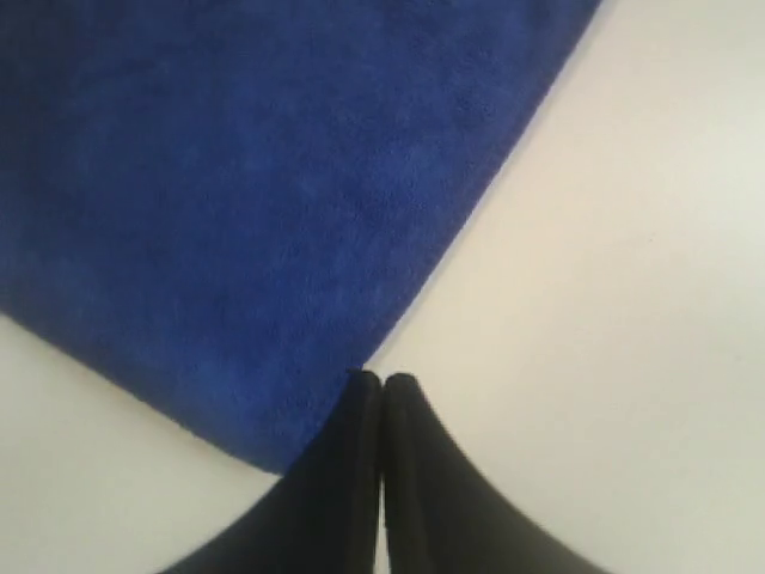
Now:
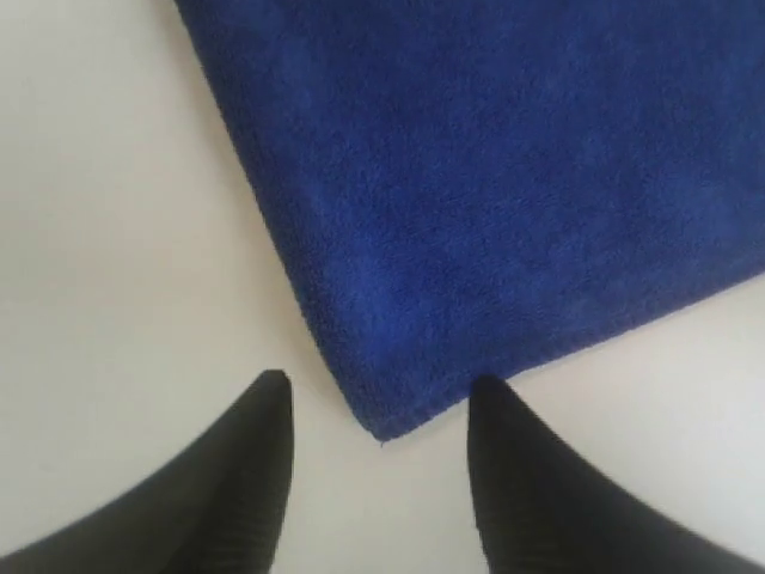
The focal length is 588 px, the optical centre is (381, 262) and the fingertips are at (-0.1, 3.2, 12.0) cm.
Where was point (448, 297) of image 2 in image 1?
[284, 348]
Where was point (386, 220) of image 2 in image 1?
[203, 331]
